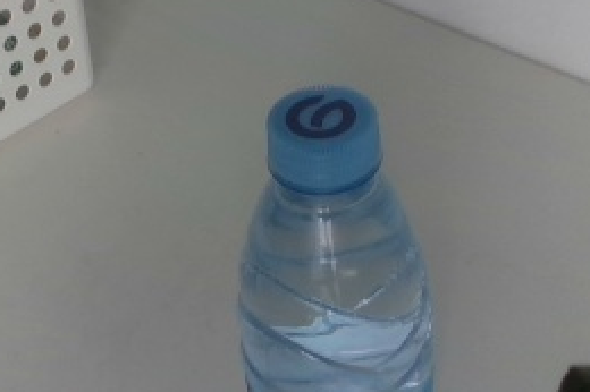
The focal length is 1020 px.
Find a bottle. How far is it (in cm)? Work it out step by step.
Pixel: (332, 273)
Endpoints: (239, 302), (429, 295)
Apparent size = sqrt((429 - 239)**2 + (302 - 295)**2) = 190 px
Real size ~ 5.7 cm
Distance = focal length * real size / apparent size = 1020 * 5.7 / 190 = 30.6 cm
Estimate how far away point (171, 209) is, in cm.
50.3
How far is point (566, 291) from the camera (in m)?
0.435
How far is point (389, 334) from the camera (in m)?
0.285
